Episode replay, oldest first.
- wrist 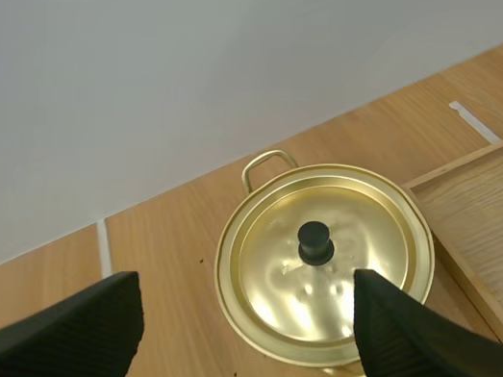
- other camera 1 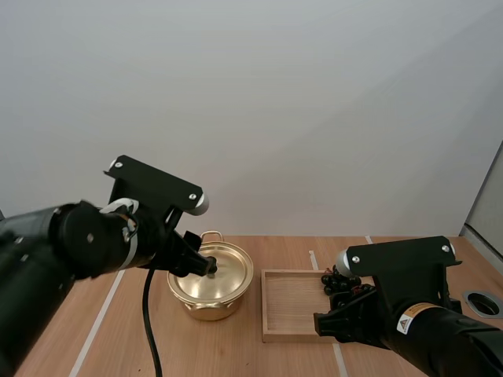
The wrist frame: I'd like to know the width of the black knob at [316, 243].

Somewhere near 25 mm.

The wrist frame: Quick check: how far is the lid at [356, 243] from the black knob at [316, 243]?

I get 39 mm.

